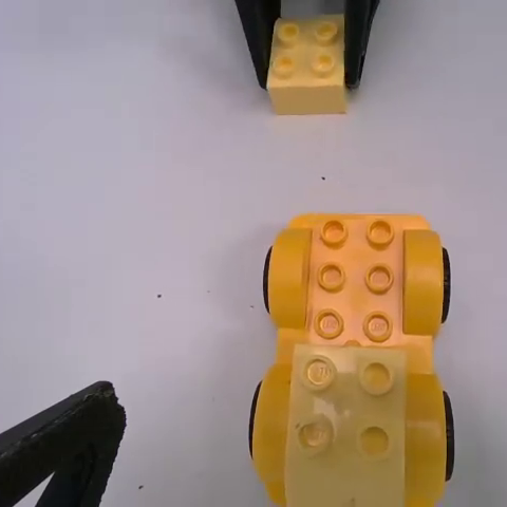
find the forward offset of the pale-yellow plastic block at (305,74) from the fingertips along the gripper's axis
0.118 m.
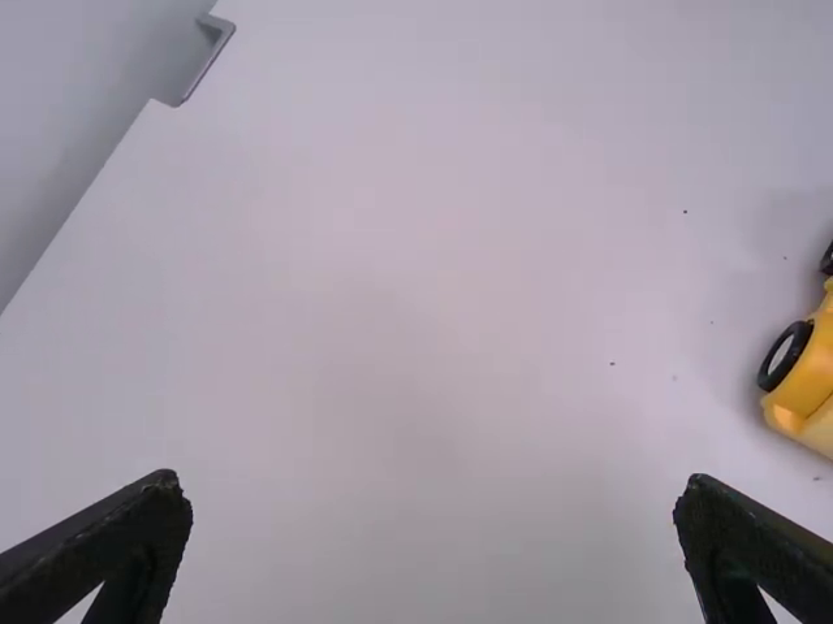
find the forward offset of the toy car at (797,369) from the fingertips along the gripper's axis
0.065 m.
